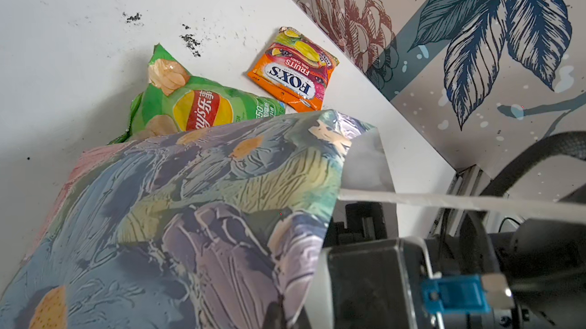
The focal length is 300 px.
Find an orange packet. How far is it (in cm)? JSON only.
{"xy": [293, 69], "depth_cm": 52.8}
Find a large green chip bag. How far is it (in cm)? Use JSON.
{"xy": [184, 102], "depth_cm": 37.5}
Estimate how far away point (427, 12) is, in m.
0.568
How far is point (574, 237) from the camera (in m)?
0.116
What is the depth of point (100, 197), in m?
0.180
